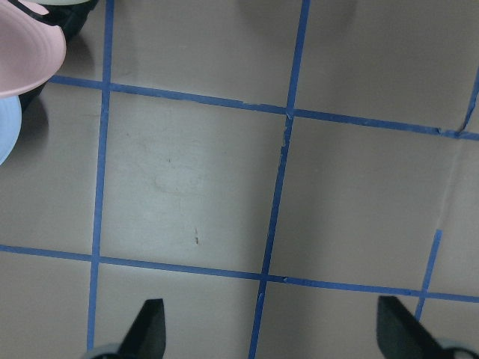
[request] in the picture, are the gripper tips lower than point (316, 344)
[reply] no
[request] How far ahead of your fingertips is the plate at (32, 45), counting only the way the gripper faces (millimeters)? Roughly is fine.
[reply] 257
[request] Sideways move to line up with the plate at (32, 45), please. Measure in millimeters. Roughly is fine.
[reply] 254 to the left
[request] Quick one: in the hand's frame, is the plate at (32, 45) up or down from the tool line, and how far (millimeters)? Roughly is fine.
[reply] 185 up
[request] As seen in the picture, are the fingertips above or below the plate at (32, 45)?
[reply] below
